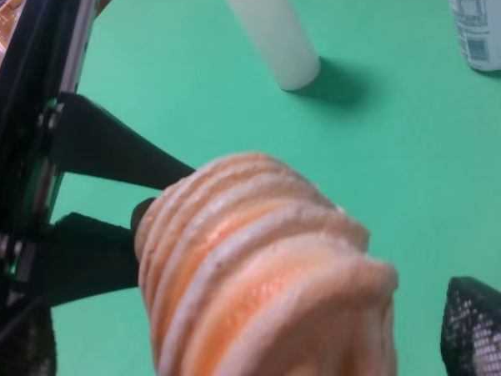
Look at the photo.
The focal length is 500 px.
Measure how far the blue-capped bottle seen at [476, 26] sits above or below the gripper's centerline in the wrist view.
up 3.4 centimeters
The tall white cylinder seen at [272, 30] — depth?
about 47.2 centimeters
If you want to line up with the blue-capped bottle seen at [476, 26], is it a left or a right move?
right
